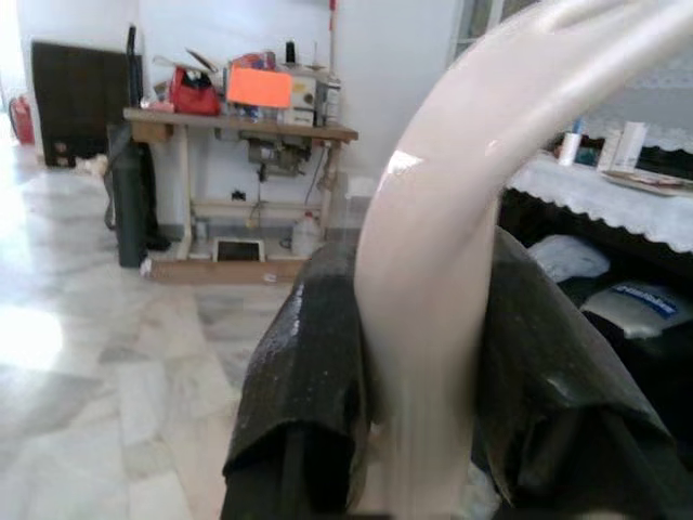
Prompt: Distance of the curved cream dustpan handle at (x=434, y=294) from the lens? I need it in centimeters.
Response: Estimated at 6.1 cm.

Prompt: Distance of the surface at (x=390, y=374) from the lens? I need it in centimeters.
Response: Somewhere near 7.0 cm.

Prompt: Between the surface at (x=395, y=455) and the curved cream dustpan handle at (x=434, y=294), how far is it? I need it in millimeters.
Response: That's roughly 34 mm.

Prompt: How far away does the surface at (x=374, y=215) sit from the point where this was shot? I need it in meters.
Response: Roughly 0.064 m.

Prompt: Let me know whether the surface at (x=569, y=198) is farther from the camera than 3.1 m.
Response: no

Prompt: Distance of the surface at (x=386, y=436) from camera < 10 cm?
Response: yes

